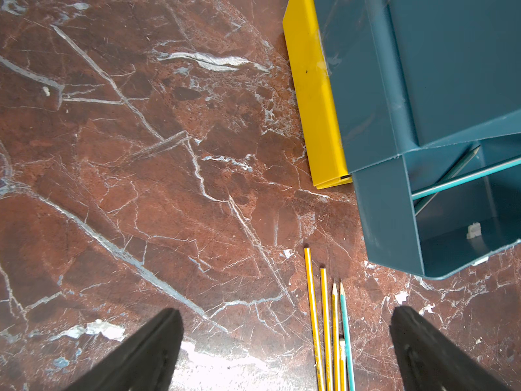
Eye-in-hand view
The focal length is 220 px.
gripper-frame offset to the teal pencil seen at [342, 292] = Right 3 inches, then down 5 inches, then forward 5 inches.
